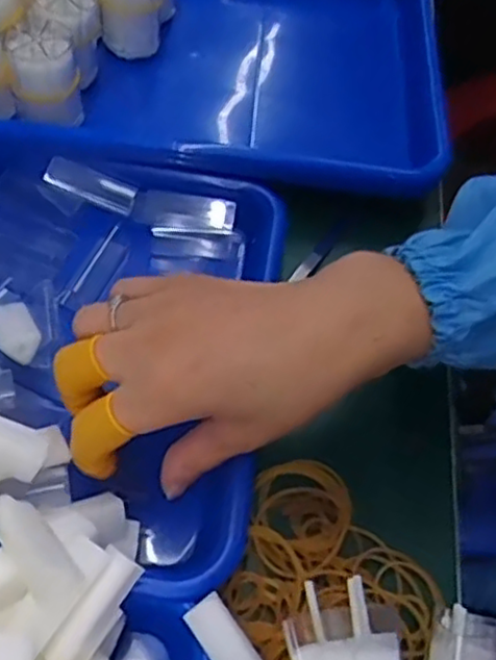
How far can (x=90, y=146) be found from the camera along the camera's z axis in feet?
1.42

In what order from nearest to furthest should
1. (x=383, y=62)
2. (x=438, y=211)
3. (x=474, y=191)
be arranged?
1. (x=474, y=191)
2. (x=438, y=211)
3. (x=383, y=62)

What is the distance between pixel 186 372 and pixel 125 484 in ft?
0.27

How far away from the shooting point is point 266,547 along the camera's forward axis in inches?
13.20

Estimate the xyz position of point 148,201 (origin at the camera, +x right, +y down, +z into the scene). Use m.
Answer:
(-0.061, -0.079, 0.436)

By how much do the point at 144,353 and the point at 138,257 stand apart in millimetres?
158

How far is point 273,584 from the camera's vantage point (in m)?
0.32

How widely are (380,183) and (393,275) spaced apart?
0.15 m

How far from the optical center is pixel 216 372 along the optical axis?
11.03 inches

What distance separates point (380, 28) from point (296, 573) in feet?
1.52

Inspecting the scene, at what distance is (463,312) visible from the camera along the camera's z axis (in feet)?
0.98

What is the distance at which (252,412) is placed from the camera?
11.53 inches

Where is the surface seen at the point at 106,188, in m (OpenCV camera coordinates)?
(-0.087, -0.087, 0.438)

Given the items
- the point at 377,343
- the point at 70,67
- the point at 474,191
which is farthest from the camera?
the point at 70,67

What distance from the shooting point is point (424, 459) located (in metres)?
0.44

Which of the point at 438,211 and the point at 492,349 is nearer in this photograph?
the point at 492,349

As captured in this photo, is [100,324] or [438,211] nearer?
[100,324]

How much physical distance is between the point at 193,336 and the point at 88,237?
0.18 meters

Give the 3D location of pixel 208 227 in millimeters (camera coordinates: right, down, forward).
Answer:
(-24, -62, 435)

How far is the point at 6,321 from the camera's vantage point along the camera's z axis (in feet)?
1.20

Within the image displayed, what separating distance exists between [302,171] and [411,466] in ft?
0.63

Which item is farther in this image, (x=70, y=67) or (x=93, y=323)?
(x=70, y=67)

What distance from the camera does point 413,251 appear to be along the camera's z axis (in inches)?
12.49
